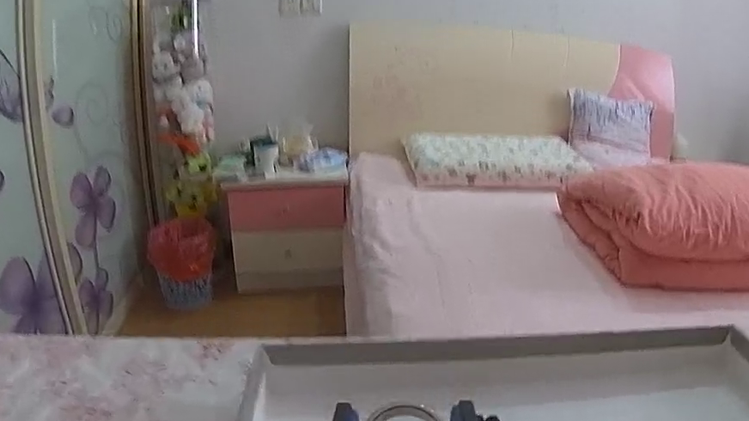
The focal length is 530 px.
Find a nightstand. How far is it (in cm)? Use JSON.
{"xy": [285, 221], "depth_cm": 188.8}
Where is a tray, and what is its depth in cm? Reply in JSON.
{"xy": [700, 391], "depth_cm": 31.1}
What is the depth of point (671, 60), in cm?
208.6
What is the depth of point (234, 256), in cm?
200.8
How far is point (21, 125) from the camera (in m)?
1.084
